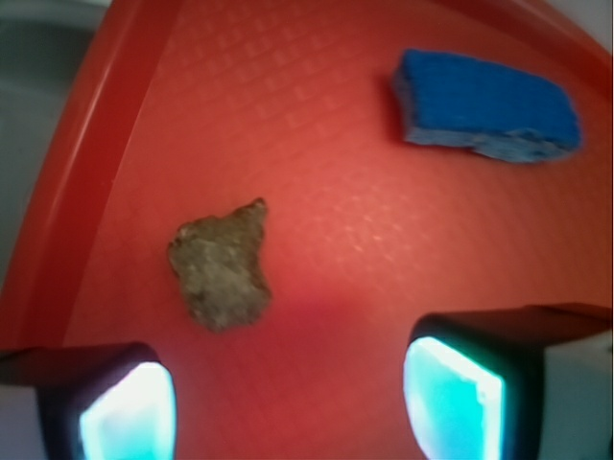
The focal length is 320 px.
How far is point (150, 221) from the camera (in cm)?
10.7
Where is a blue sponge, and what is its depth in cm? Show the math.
Location: (484, 108)
Edges: (479, 153), (496, 64)
Apparent size = √((496 − 479)² + (153 − 64)²) = 91 px
Actual size ≈ 3.2 cm
Depth = focal length × actual size ÷ apparent size = 320 × 3.2 ÷ 91 = 11.3 cm
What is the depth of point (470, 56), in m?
0.122
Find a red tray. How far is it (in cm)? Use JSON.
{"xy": [317, 87], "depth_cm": 11.5}
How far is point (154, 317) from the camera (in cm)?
10.5
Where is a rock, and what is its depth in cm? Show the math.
Location: (222, 266)
Edges: (211, 215), (248, 323)
Apparent size = √((248 − 211)² + (323 − 215)²) = 114 px
Actual size ≈ 3.2 cm
Depth = focal length × actual size ÷ apparent size = 320 × 3.2 ÷ 114 = 9.0 cm
